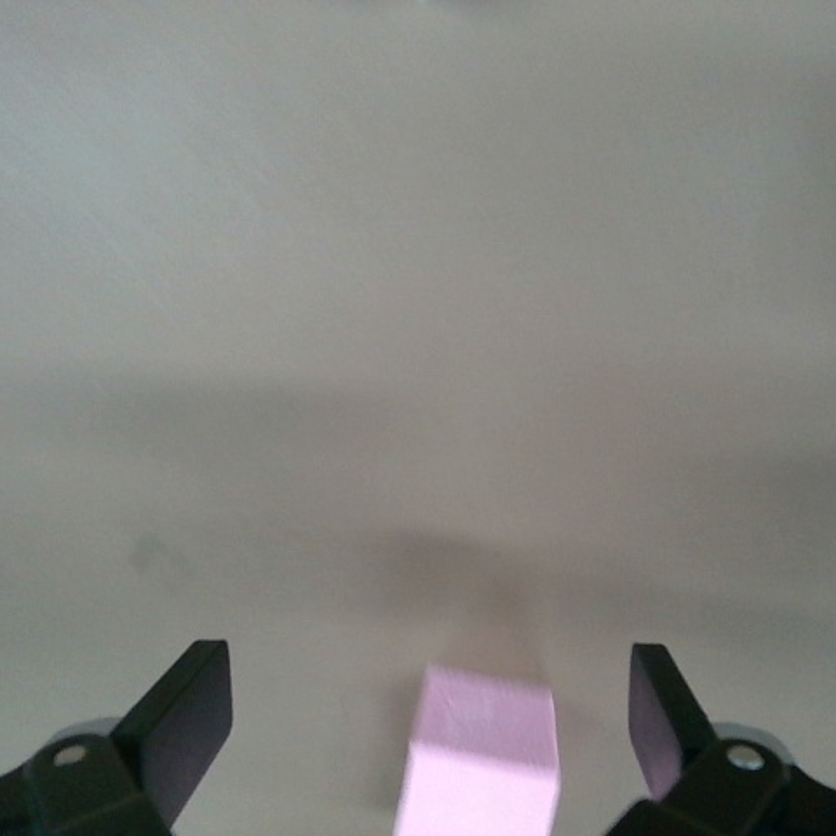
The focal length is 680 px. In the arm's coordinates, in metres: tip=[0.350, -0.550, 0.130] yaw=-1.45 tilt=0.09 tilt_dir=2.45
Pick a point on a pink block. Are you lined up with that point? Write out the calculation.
Pink block: pixel (485, 758)
Going straight down, the gripper lands at: (470, 517)
Error right in the picture ≈ 0.007 m
Error up in the picture ≈ -0.081 m
Picture right, in the arm's axes = (cos(yaw), sin(yaw)) = (cos(-1.45), sin(-1.45)) = (0.121, -0.993)
Picture up, in the arm's axes = (-sin(yaw), cos(yaw)) = (0.993, 0.121)
Move = error right * picture right + error up * picture up = 0.007 * (0.121, -0.993) + (-0.081) * (0.993, 0.121) = (-0.080, -0.017) m
Goal = tip + move = (0.350, -0.550) + (-0.080, -0.017) = (0.270, -0.567) m
Distance to move = sqrt((-0.080)^2 + (-0.017)^2) = 0.082 m
Lined up (within 0.02 m)? 0.082 >= 0.02, so no
